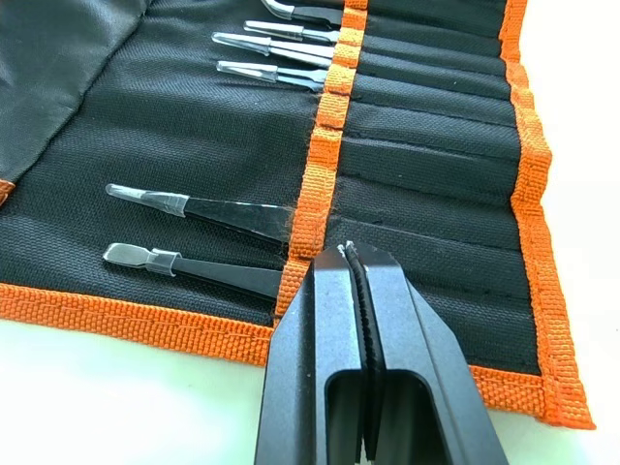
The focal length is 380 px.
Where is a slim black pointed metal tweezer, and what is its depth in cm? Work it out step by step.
Position in the image: (265, 222)
Opposite edges: (105, 189), (289, 226)
Apparent size = sqrt((289 - 105)^2 + (226 - 189)^2) = 188 px
Physical size ≈ 5.7 cm
Distance from the camera = focal length * physical size / apparent size = 380 * 5.7 / 188 = 11.5 cm
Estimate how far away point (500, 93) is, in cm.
14.2
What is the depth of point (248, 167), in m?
0.120
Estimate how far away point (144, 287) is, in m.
0.096
